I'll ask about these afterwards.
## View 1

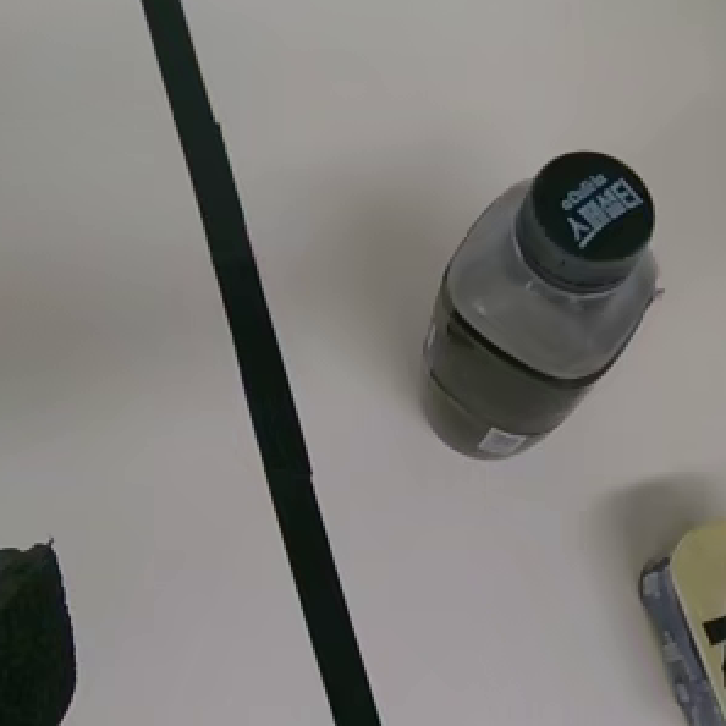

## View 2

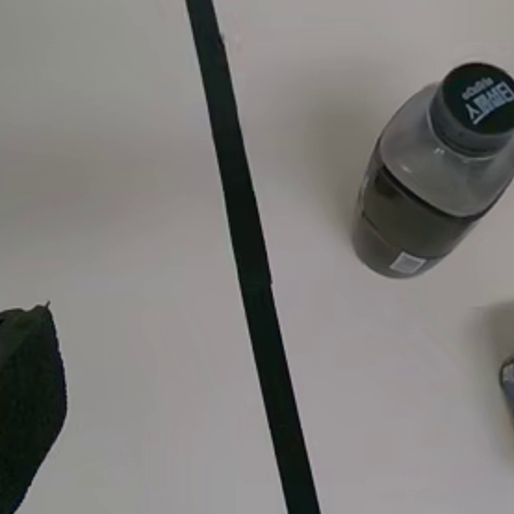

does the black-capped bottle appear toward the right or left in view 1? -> Right
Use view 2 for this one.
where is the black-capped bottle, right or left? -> Right
